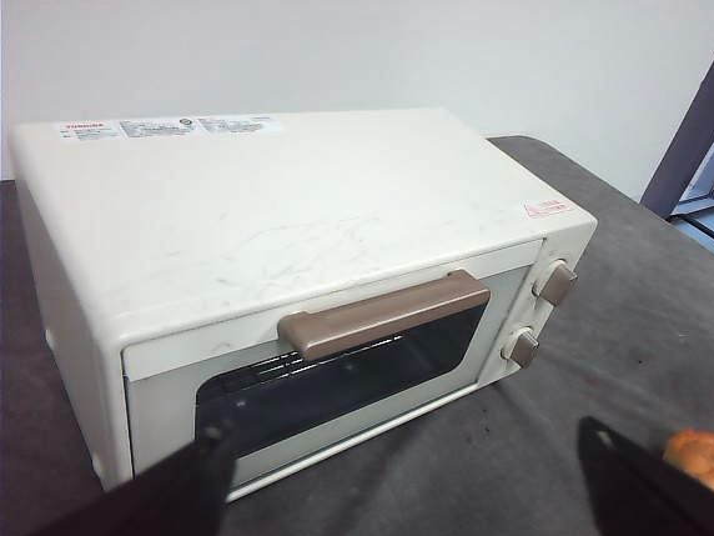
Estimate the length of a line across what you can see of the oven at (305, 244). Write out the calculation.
Actual span ≈ 26.7 cm
Edge pixels: (300, 114), (314, 462)
Apparent span = sqrt((314 - 300)^2 + (462 - 114)^2) = 348 px
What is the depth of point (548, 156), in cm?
109.1
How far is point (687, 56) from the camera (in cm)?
133.6
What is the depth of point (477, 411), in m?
0.540
